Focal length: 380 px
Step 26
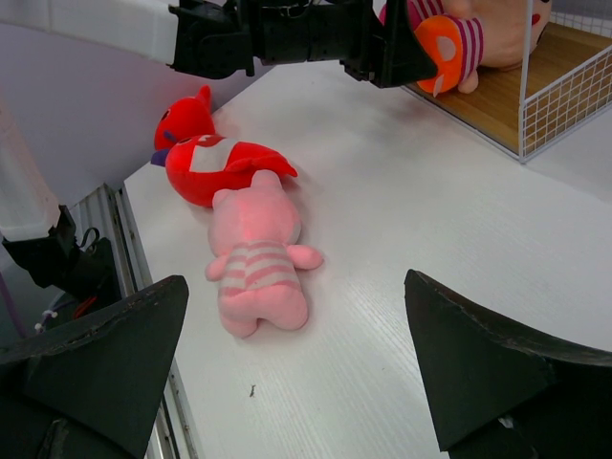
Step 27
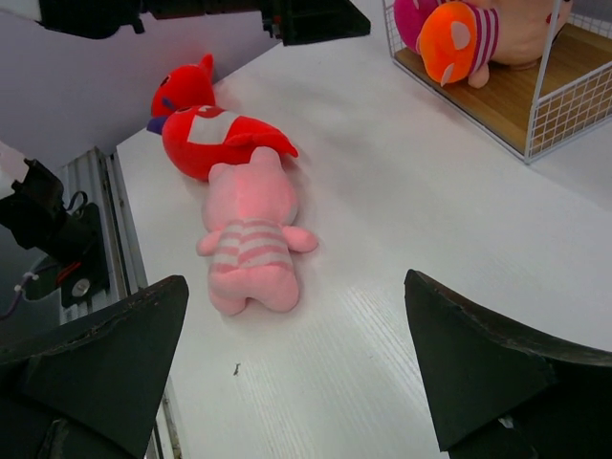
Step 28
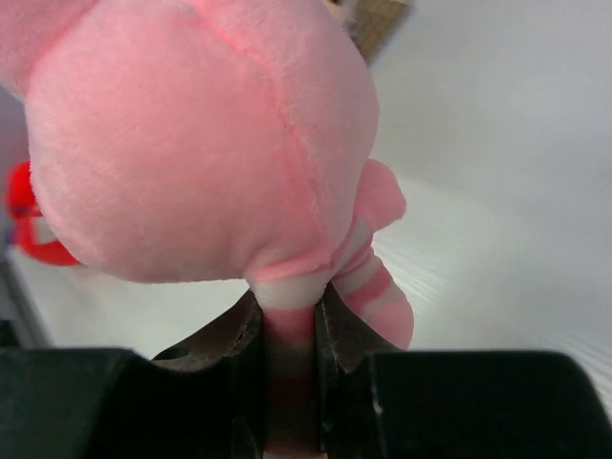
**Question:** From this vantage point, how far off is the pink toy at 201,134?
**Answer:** about 92 millimeters

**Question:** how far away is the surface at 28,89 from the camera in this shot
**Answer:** about 93 millimeters

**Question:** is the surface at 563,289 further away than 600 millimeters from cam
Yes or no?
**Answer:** no

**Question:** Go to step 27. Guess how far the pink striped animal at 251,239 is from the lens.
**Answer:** about 377 millimeters

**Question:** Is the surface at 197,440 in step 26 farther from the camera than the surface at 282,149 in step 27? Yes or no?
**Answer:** no

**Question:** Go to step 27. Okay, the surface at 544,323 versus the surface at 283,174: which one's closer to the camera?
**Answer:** the surface at 544,323

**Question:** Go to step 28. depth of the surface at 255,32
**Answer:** about 94 millimeters

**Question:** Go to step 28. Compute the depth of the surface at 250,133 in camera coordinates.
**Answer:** about 94 millimeters

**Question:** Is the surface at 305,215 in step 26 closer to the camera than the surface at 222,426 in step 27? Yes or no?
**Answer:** no

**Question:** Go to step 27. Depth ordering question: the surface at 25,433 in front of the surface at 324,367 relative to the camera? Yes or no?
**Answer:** yes

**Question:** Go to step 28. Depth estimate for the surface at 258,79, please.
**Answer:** about 94 millimeters

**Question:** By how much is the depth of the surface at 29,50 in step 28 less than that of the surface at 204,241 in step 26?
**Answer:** 464 millimeters

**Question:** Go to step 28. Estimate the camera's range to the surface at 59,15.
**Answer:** about 89 millimeters

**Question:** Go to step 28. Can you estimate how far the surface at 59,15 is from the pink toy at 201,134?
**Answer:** about 43 millimeters

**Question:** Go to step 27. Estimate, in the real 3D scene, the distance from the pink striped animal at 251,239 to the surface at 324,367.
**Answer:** about 141 millimeters

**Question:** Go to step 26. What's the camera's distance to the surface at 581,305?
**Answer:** about 308 millimeters

